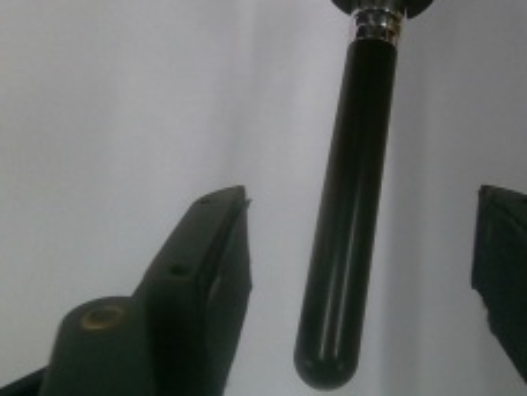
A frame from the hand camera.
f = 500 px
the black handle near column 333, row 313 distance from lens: 8 centimeters.
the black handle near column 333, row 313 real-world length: 7 centimeters.
